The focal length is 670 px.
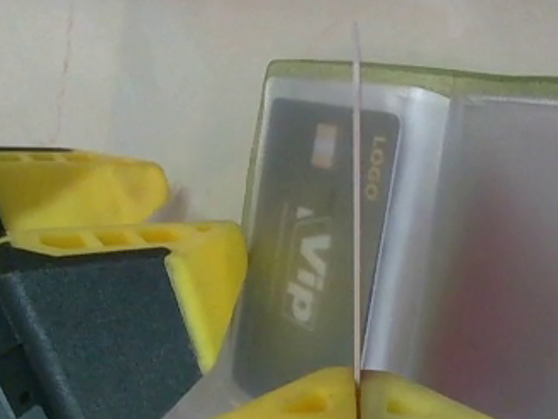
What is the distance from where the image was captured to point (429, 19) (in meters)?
0.159

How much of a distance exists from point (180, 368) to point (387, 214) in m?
0.065

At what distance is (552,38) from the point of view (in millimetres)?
131

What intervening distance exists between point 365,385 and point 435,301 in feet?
0.235

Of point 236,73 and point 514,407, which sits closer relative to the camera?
point 514,407

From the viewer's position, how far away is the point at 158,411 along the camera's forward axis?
17.2 centimetres

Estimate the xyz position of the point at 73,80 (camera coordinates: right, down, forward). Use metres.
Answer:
(-0.111, -0.071, 0.372)

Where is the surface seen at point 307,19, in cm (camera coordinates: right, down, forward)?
(0.9, -5.8, 20.0)

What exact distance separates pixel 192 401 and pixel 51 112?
223 mm

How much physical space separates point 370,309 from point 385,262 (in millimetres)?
12

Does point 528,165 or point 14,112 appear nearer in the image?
point 528,165

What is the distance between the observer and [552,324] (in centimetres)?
12.8

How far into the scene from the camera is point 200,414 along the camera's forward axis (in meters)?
0.240

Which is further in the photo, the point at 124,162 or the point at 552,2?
the point at 124,162

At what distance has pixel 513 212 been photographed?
0.137 m

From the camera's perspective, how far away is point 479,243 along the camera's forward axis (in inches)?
5.68

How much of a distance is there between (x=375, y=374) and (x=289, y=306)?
105 millimetres

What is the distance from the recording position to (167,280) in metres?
0.166

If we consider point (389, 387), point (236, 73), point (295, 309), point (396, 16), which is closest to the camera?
point (389, 387)

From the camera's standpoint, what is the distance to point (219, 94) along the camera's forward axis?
0.790ft

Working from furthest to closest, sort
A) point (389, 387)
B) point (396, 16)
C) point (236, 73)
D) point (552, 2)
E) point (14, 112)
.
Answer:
point (14, 112) → point (236, 73) → point (396, 16) → point (552, 2) → point (389, 387)

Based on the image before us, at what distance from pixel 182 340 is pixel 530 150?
0.095 m

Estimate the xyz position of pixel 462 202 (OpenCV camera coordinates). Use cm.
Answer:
(4.2, -0.2, 14.9)
